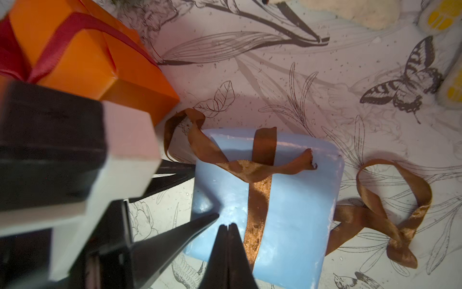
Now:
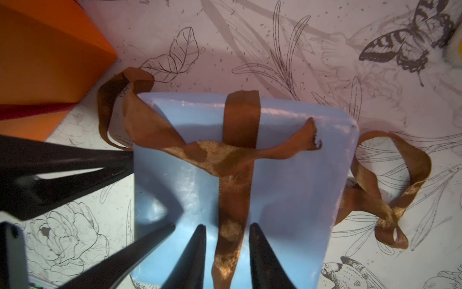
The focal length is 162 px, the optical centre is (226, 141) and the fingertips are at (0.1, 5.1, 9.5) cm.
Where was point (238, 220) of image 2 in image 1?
[260, 215]
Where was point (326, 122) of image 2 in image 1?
[320, 152]
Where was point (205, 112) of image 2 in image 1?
[241, 142]
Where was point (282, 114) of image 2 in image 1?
[290, 146]
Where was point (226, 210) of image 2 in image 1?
[252, 207]
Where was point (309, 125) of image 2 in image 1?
[307, 153]
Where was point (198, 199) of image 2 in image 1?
[234, 199]
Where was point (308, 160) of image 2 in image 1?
[309, 177]
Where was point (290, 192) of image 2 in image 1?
[296, 199]
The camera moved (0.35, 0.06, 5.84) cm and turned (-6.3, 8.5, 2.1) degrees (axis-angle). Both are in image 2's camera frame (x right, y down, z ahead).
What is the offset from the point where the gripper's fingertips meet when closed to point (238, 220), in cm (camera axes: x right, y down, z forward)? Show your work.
Match in image 1: (260, 215)
Lens distortion: small, but non-square pixels can throw off triangulation
Depth by eye ≈ 10.0 cm
Right of the camera ≈ 0.7 cm
Down from the camera ≈ 4.5 cm
Offset = (right, down, depth) - fingertips = (0.7, 4.5, 10.0) - (0.1, 5.1, 9.5) = (0.6, -0.6, 0.5) cm
Between the fingers? maybe
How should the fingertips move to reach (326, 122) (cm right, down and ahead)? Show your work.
Match in image 1: (320, 152)
Lens distortion: small
Without the rotation = (320, 152) rotated by (6.3, -8.5, -2.1) degrees = (290, 131)
Shift in x = 290 - 326 = -36 px
Pixels from centre = 290 - 226 = 64 px
Depth = (focal length · move right - pixels from centre · move ahead) / shift = (162 · 0.35 - 64 · 5.84) / (-36) = (56.7 - 373.76) / (-36) = -317.06 / (-36) = 8.8 cm
Right of the camera = (x - centre x) · depth / focal length = (326 - 226) · 8.8 / 162 = 5.4 cm
Down from the camera = (y - centre y) · depth / focal length = (122 - 141) · 8.8 / 162 = -1.0 cm
Offset = (right, down, depth) - fingertips = (5.4, -1.0, 8.8) - (0.1, 5.1, 9.5) = (5.3, -6.1, -0.7) cm
Between the fingers? no
